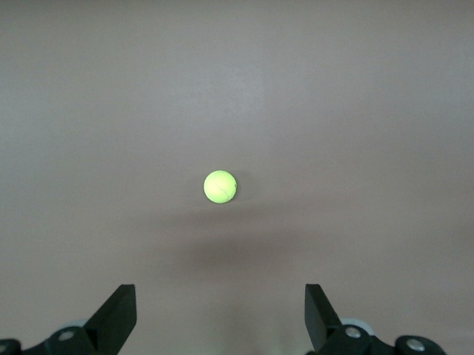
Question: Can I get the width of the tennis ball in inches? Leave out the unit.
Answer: 2.5

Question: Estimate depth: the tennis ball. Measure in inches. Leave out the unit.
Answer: 21.8

